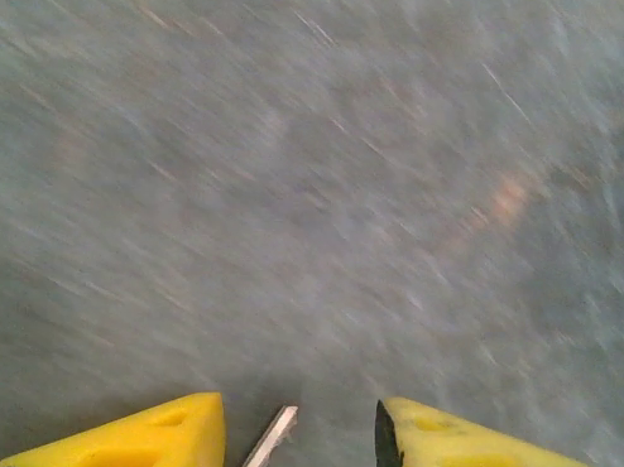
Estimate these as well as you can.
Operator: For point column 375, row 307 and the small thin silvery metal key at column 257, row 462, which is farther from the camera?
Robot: Point column 375, row 307
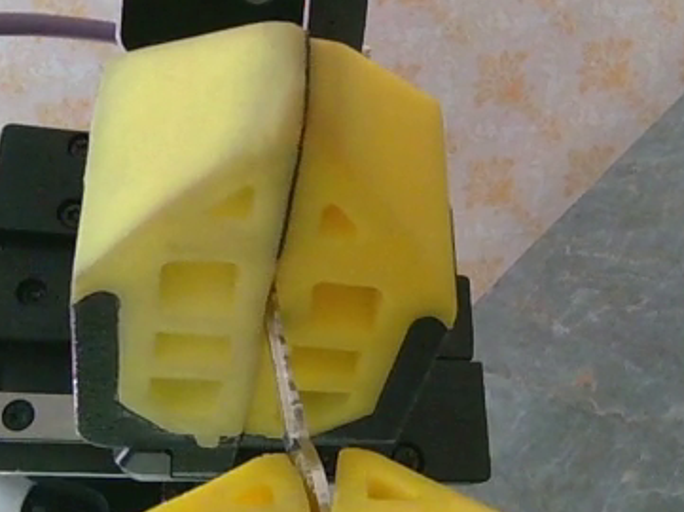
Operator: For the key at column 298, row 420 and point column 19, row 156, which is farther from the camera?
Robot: Point column 19, row 156
